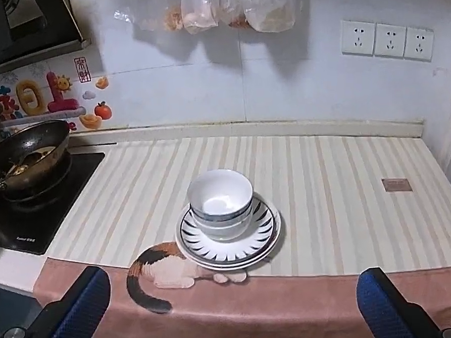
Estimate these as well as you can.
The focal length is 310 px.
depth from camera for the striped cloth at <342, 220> 63.7 centimetres
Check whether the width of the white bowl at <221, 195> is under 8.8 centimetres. no
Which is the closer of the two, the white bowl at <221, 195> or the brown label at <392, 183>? the white bowl
